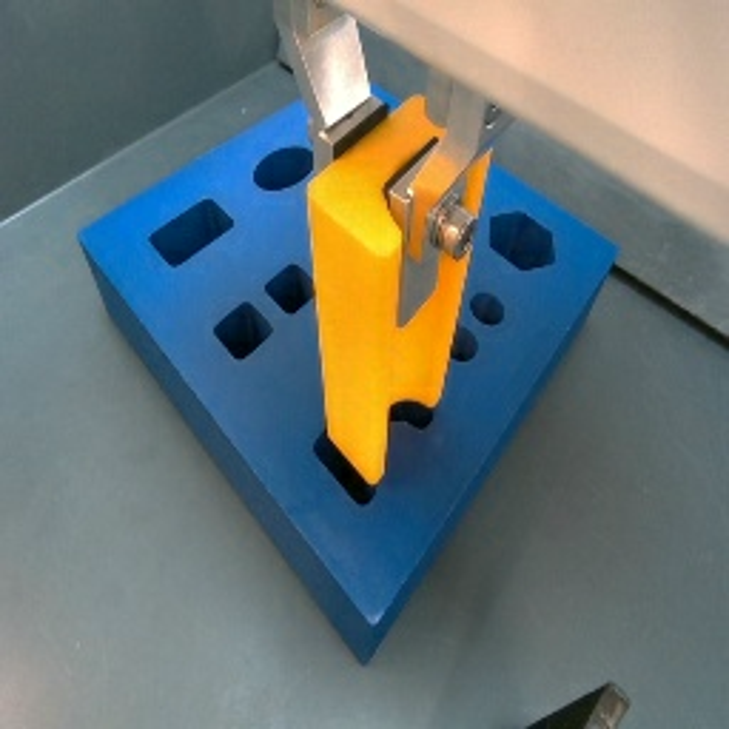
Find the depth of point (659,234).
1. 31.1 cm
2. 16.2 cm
1. 31.1 cm
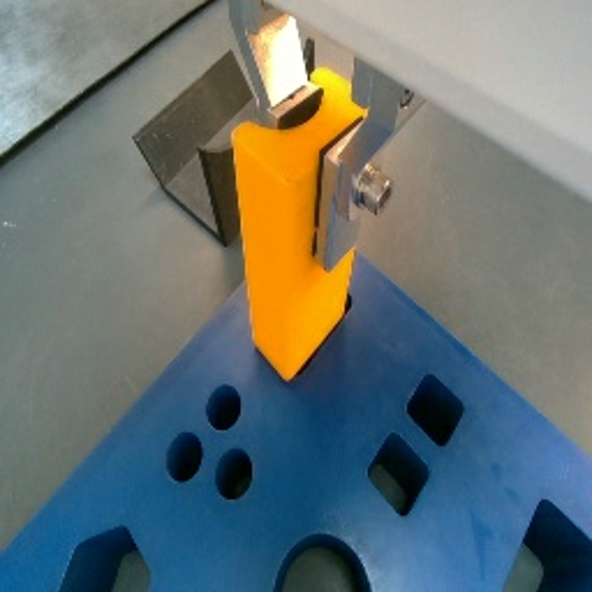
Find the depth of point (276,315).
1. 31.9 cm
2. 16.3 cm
2. 16.3 cm
